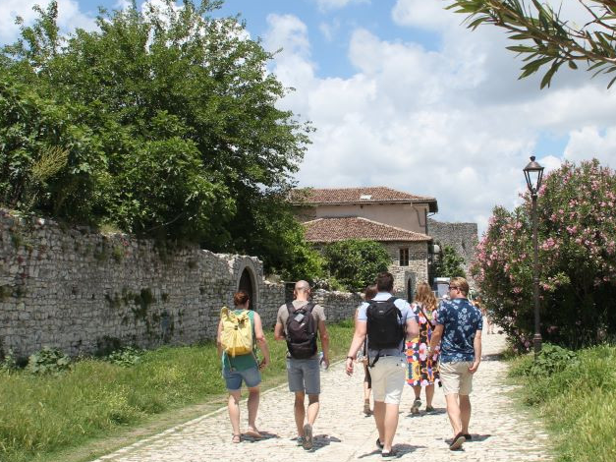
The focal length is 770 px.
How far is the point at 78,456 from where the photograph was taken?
806 cm

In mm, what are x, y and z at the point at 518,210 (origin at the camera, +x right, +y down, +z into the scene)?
(5014, -474, 17942)

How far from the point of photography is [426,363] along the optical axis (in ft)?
34.3

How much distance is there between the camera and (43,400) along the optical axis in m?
9.57

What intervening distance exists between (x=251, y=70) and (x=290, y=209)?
6.37 metres

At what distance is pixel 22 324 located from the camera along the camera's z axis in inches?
512

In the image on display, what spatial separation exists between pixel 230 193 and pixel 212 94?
3550mm

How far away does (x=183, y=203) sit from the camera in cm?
1895

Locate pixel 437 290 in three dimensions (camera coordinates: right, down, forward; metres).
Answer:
(9.96, 4.56, 58.49)

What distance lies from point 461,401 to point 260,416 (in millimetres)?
3718

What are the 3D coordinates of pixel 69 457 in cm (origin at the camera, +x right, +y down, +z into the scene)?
(-236, 224, 801)

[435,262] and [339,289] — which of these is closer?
[339,289]

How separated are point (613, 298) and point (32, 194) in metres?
12.6

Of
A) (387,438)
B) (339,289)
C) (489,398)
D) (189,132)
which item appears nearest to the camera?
(387,438)

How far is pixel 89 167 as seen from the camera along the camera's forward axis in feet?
47.0

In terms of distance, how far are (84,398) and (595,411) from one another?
6.26 m

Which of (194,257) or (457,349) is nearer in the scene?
(457,349)

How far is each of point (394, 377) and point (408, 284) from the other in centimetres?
4513

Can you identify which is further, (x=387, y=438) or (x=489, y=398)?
(x=489, y=398)

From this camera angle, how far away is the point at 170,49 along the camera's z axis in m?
25.2

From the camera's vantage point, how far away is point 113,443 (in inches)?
347

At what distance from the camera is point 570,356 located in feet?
40.0

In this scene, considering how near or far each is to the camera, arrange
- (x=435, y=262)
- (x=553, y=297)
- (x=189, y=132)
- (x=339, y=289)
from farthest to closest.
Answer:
1. (x=435, y=262)
2. (x=339, y=289)
3. (x=189, y=132)
4. (x=553, y=297)
